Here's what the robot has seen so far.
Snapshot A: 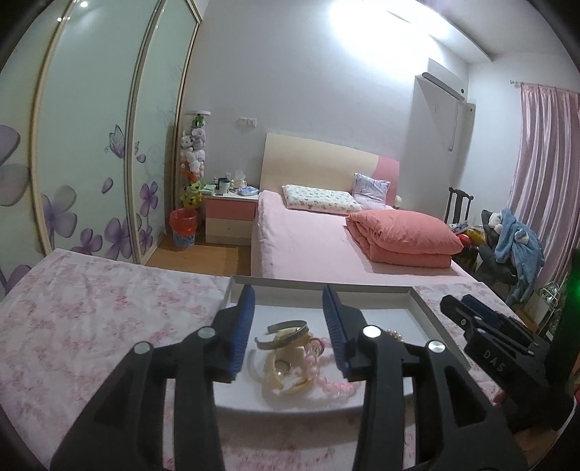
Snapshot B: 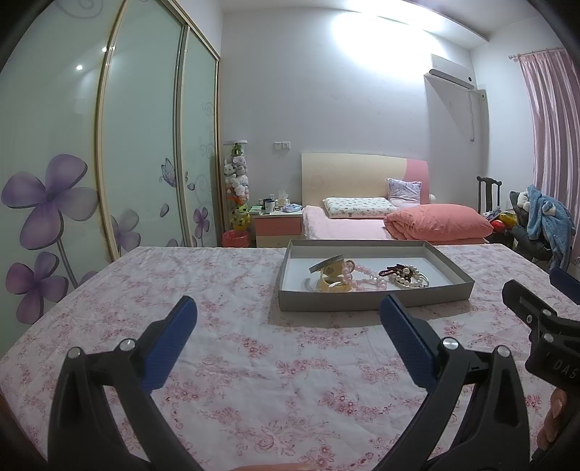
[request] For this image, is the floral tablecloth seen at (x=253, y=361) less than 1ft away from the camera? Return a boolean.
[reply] true
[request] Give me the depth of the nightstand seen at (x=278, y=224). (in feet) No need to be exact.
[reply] 7
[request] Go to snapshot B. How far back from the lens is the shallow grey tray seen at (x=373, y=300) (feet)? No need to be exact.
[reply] 1
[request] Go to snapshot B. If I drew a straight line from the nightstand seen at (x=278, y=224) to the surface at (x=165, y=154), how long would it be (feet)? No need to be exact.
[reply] 4
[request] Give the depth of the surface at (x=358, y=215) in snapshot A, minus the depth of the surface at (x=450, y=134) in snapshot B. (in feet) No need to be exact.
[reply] -2
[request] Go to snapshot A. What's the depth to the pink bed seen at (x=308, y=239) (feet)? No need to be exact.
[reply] 4
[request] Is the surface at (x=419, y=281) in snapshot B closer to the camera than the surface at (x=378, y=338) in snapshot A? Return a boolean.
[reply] false
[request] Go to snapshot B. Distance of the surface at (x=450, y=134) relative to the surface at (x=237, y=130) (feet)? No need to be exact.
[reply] 8
